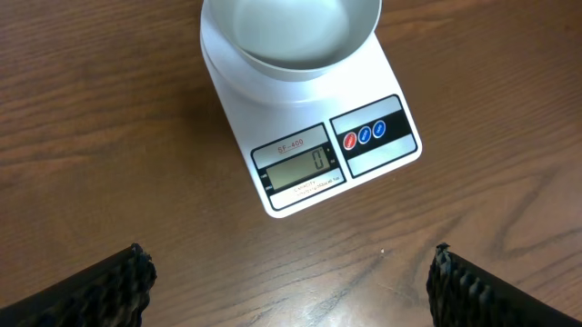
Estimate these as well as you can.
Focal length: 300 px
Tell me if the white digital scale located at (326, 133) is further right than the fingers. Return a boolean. true
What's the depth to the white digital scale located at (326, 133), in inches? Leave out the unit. 10.0
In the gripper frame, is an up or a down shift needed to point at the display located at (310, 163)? down
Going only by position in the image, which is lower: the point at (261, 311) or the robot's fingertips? the point at (261, 311)
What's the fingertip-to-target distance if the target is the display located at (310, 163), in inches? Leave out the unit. 6.3
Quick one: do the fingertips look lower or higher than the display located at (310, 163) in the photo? lower
